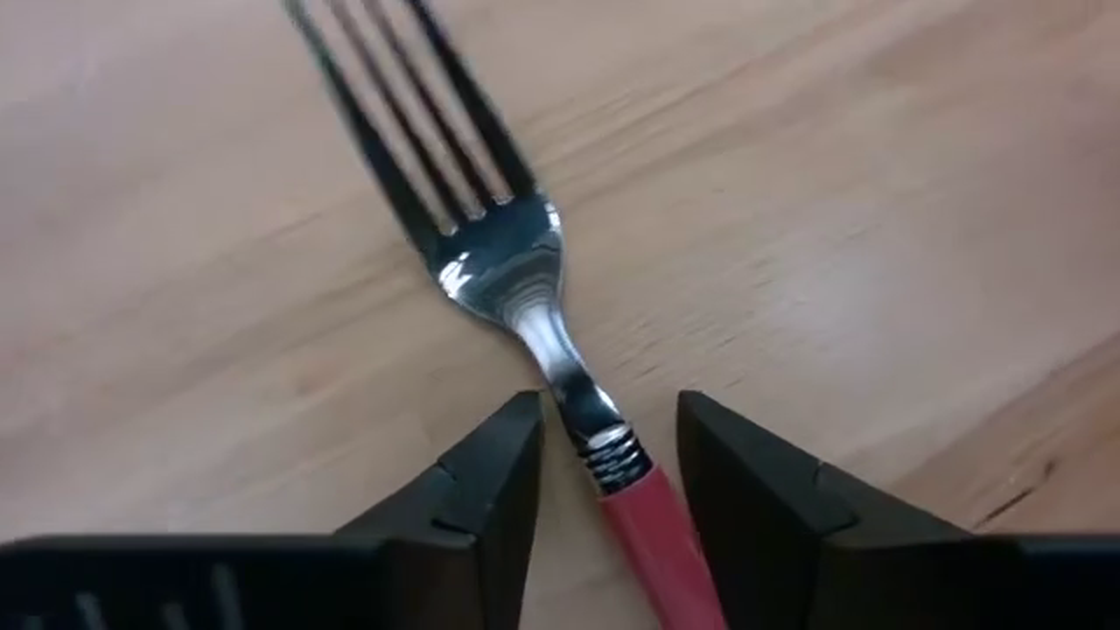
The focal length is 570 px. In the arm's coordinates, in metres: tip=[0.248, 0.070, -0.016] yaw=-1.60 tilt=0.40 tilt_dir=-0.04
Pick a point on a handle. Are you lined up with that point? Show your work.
Handle: pixel (648, 517)
Where the gripper would land: (615, 418)
Offset right in the picture: about 0.004 m
Offset up in the picture: about -0.017 m
Picture right, in the arm's axes = (cos(yaw), sin(yaw)) = (cos(-1.60), sin(-1.60)) = (-0.029, -1.000)
Picture up, in the arm's axes = (-sin(yaw), cos(yaw)) = (1.000, -0.029)
Move = offset right * picture right + offset up * picture up = 0.004 * (-0.029, -1.000) + (-0.017) * (1.000, -0.029) = (-0.017, -0.004) m
Goal = tip + move = (0.248, 0.070) + (-0.017, -0.004) = (0.231, 0.066) m
Distance to move = sqrt((-0.017)^2 + (-0.004)^2) = 0.017 m
Lined up (within 0.02 m)? 0.017 < 0.02, so yes
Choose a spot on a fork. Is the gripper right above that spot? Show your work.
Fork: pixel (496, 261)
Where the gripper would land: (615, 418)
Offset right in the picture: about -0.023 m
Offset up in the picture: about 0.029 m
Picture right, in the arm's axes = (cos(yaw), sin(yaw)) = (cos(-1.60), sin(-1.60)) = (-0.029, -1.000)
Picture up, in the arm's axes = (-sin(yaw), cos(yaw)) = (1.000, -0.029)
Move = offset right * picture right + offset up * picture up = -0.023 * (-0.029, -1.000) + 0.029 * (1.000, -0.029) = (0.030, 0.022) m
Goal = tip + move = (0.248, 0.070) + (0.030, 0.022) = (0.278, 0.092) m
Distance to move = sqrt(0.030^2 + 0.022^2) = 0.037 m
Lined up (within 0.02 m)? 0.037 >= 0.02, so no
